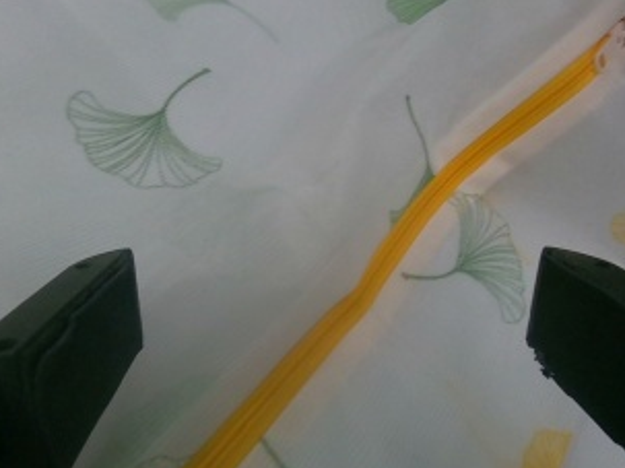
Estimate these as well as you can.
**Range to the point at (124,287)? Answer in centimeters. Tell me briefly.**
The scene depth at the point at (124,287) is 8.3 centimetres.

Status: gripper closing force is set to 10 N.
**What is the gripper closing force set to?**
The gripper closing force is set to 10 N.

**How far does the camera sit from the point at (475,456)? Answer in centimeters. Use a full sentence.**
In camera coordinates, the point at (475,456) has a depth of 14.8 centimetres.

**Which sits in front relative to the camera, the point at (461,135) or the point at (597,324)? Use a full sentence.**
Measured from the camera, the closer of the point at (461,135) and the point at (597,324) is the point at (597,324).

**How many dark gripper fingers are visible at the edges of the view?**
Two

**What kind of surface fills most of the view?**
Pale fabric with a leaf print

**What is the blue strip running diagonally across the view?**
The strip is yellow, not blue; it looks like a zipper

**depth of the zipper seen at (432,198)
Answer in centimeters. Use a full sentence.**
The zipper seen at (432,198) lies at roughly 18.9 centimetres from the camera.

